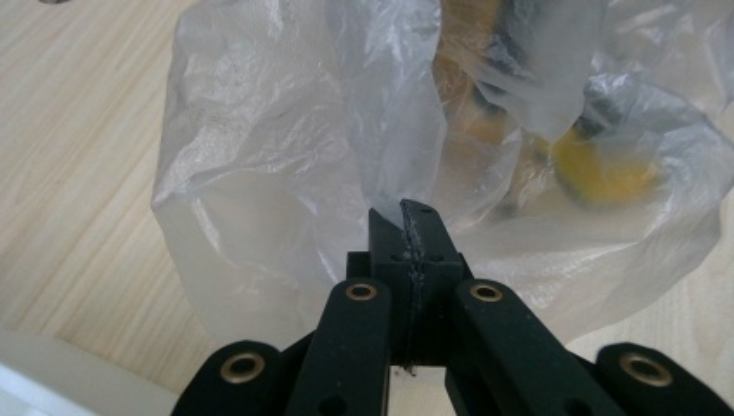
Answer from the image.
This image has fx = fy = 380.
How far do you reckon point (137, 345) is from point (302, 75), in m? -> 0.154 m
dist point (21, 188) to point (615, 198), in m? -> 0.318 m
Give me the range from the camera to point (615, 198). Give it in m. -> 0.169 m
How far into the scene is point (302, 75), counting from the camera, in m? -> 0.192 m
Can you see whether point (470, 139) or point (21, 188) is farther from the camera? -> point (21, 188)
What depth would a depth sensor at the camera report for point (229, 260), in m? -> 0.186 m
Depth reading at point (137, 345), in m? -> 0.178 m
